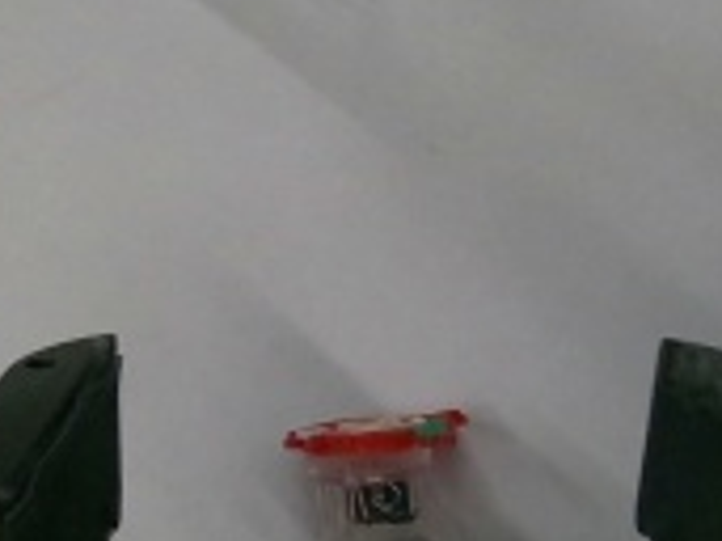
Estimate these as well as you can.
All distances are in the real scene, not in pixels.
The segment joining pixel <382, 19> and pixel <567, 171> has a length of 4.1 centimetres.
Comparing how far pixel <652, 340> and pixel <382, 19> are from the camera, the nearer is pixel <652, 340>.
The picture puts pixel <432, 323> at a depth of 13.5 centimetres.
